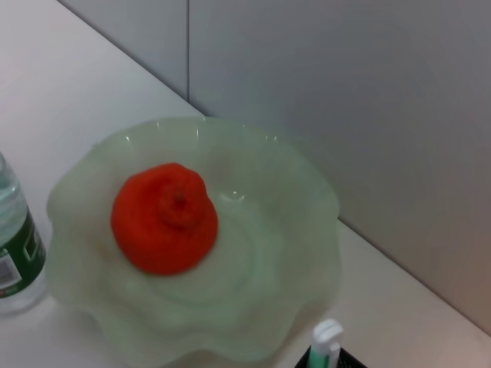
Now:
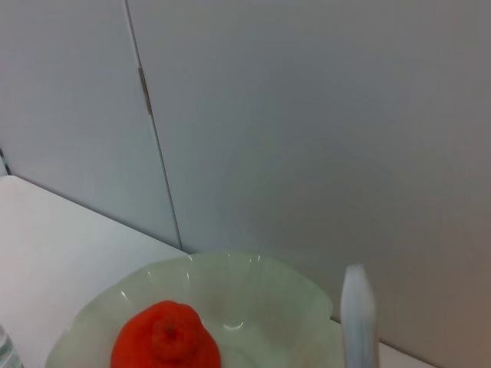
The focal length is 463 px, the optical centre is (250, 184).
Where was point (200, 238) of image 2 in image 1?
[212, 97]
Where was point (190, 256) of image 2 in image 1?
[203, 117]
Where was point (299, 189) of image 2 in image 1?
[342, 83]
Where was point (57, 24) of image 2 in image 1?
out of view
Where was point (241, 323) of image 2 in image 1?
[241, 197]
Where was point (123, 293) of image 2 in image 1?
[128, 139]
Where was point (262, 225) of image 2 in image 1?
[286, 106]
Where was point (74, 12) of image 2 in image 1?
out of view
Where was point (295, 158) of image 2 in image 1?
[351, 49]
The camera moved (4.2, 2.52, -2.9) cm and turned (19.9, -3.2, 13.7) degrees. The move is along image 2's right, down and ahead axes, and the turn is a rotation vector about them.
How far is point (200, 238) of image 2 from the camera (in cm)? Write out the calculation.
In image 1: (212, 97)
Lens distortion: small
Corrected for the turn = (212, 97) rotated by (-19.9, 3.2, -13.7) degrees = (238, 266)
Shift in x = 238 - 200 = 38 px
Pixels from centre = 238 - 250 = -12 px
Depth = (focal length * move right - pixels from centre * move ahead) / shift = (463 * 4.2 - (-12) * (-2.9)) / 38 = (1944.6 - 34.8) / 38 = 1909.8 / 38 = 50.3 cm
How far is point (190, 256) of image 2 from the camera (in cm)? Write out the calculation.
In image 1: (203, 117)
Lens distortion: small
Corrected for the turn = (203, 117) rotated by (-19.9, 3.2, -13.7) degrees = (233, 288)
Shift in x = 233 - 190 = 43 px
Pixels from centre = 233 - 250 = -17 px
Depth = (focal length * move right - pixels from centre * move ahead) / shift = (463 * 4.2 - (-17) * (-2.9)) / 43 = (1944.6 - 49.3) / 43 = 1895.3 / 43 = 44.1 cm
